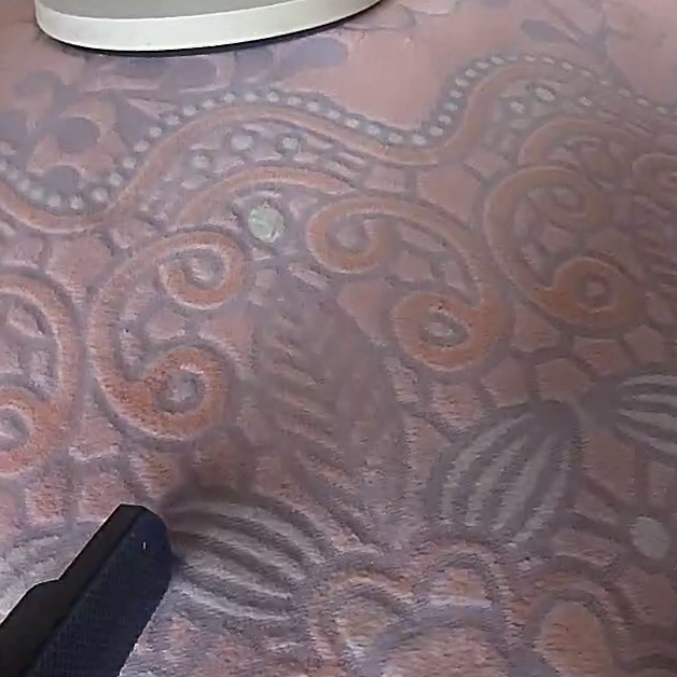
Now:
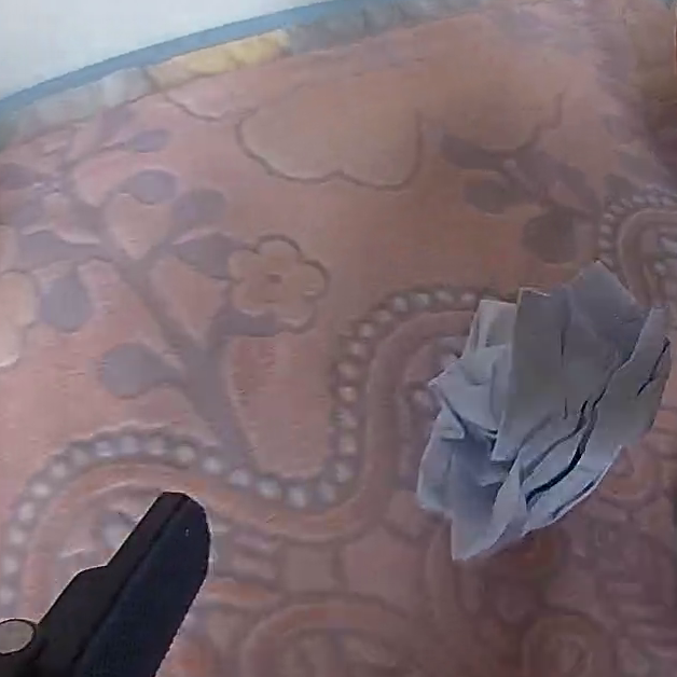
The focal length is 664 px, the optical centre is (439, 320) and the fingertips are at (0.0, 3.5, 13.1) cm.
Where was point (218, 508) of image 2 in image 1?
[611, 100]
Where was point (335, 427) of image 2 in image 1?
out of view
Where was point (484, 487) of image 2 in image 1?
out of view
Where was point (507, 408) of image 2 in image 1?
out of view
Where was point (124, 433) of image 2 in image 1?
[543, 55]
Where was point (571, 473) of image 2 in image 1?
out of view
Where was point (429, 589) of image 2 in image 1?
out of view
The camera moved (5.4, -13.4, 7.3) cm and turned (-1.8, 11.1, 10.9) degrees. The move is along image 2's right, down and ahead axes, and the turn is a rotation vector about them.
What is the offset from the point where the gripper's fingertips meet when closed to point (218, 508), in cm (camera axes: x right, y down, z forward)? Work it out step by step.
In image 1: (611, 100)
Lens distortion: too large to triangulate
Depth ≈ 14.7 cm
Right of the camera ≈ -5.2 cm
Down from the camera ≈ 4.4 cm
From the fingertips = (right, down, depth) - fingertips = (-5.2, 4.4, 14.7) - (0.0, 3.5, 13.1) = (-5.2, 0.9, 1.6) cm
Would closing now pinch that exact spot? no
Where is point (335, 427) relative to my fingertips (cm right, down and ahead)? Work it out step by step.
In image 1: out of view, so can't triangulate
Depth ≈ 16.6 cm
Right of the camera = (x - centre x) × depth / focal length = (335 - 439) × 16.6 / 664 = -2.6 cm
Down from the camera = (y - centre y) × depth / focal length = (427 - 320) × 16.6 / 664 = 2.7 cm
From the fingertips = (right, down, depth) - fingertips = (-2.6, 2.7, 16.6) - (0.0, 3.5, 13.1) = (-2.6, -0.8, 3.5) cm
Would closing now pinch that exact spot? no
